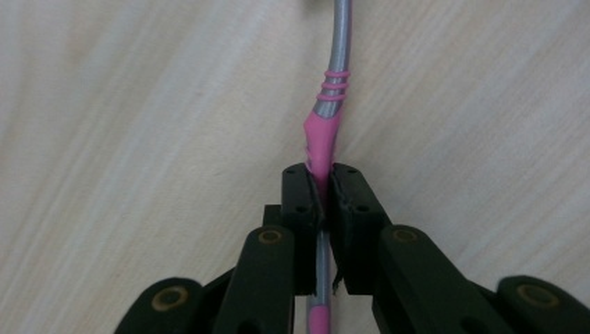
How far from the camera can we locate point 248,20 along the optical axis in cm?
10.5

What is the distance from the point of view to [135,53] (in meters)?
0.111

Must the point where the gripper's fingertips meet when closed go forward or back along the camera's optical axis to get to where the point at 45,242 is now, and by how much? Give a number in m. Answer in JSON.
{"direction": "forward", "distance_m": 0.019}

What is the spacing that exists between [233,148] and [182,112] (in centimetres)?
2.3

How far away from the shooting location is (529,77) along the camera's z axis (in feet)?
0.330

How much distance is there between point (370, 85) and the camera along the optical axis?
0.106 metres

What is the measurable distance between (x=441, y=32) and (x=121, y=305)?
0.169m

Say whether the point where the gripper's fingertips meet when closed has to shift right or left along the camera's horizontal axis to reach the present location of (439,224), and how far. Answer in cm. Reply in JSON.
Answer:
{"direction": "right", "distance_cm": 4.4}

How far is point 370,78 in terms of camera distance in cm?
10.5

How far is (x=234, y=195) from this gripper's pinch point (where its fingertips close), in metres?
0.035

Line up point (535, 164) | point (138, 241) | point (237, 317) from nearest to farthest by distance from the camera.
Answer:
point (237, 317) → point (535, 164) → point (138, 241)

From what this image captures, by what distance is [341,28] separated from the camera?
94 mm

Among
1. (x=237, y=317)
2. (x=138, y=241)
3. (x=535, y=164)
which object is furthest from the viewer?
(x=138, y=241)

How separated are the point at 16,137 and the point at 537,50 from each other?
198 mm

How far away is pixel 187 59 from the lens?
0.110m

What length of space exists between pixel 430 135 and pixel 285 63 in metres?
0.058

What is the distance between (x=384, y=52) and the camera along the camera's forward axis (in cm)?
10.3

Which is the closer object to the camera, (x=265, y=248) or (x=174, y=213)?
(x=265, y=248)

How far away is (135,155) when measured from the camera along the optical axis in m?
0.119

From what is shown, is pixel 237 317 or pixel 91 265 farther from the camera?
pixel 91 265

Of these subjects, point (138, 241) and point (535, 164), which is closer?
point (535, 164)

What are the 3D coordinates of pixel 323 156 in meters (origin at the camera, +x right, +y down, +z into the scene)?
(0.009, -0.003, 0.093)

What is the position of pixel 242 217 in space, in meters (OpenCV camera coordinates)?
(-0.020, 0.020, 0.120)

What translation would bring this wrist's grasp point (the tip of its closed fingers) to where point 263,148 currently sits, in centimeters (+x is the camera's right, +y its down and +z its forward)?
(-2.2, -1.4, 0.1)

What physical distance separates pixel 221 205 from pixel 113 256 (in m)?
0.055

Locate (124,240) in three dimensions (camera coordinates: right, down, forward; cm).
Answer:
(-7.2, 3.1, 12.7)

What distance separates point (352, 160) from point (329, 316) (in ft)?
0.171
